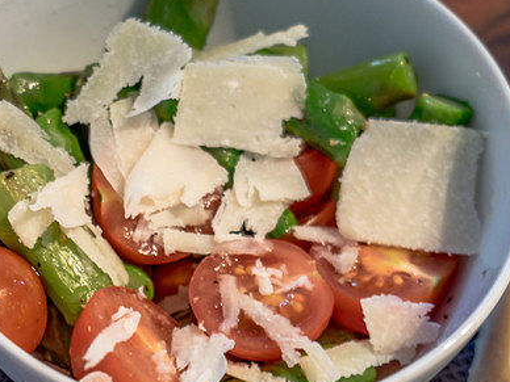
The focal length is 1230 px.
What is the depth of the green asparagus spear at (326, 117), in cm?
30.4
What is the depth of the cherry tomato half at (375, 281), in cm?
29.3
